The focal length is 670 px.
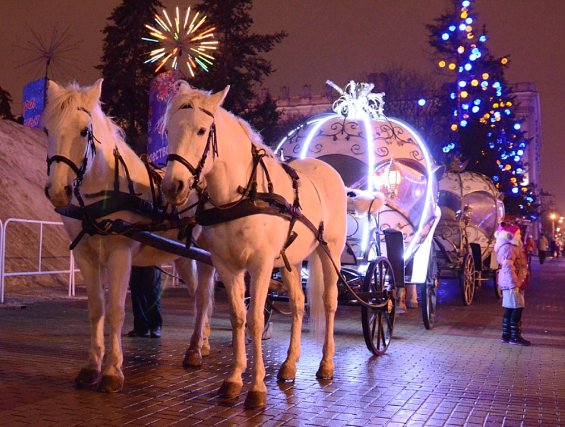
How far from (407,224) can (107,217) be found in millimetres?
5711

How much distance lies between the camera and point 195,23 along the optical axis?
46.8ft

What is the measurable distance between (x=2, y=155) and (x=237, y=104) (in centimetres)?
1569

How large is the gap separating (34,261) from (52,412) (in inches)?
418

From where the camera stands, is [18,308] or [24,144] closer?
[18,308]

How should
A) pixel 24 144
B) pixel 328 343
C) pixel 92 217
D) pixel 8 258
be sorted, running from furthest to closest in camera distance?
pixel 24 144 > pixel 8 258 > pixel 328 343 > pixel 92 217

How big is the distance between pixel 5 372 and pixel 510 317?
21.2ft

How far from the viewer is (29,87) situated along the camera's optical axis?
2442 centimetres

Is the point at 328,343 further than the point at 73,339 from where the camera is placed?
No

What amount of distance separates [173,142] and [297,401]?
221 cm

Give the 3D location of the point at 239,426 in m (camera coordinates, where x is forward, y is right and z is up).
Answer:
(4.43, -0.28, -1.41)

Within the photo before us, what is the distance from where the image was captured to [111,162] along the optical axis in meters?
5.50

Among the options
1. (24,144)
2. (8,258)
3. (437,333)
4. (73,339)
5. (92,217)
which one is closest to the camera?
(92,217)

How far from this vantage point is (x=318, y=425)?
179 inches

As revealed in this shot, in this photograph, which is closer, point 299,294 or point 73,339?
point 299,294

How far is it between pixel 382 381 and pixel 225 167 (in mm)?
2545

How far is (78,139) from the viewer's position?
4922mm

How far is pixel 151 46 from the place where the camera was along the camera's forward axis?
2941cm

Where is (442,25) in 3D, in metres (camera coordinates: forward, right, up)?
(30.53, 7.33, 8.59)

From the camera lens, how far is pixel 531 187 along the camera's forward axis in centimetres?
3344

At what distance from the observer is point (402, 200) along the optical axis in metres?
10.1

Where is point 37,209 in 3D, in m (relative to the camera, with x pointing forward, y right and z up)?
(16.39, -6.01, 0.09)

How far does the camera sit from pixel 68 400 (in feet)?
16.4
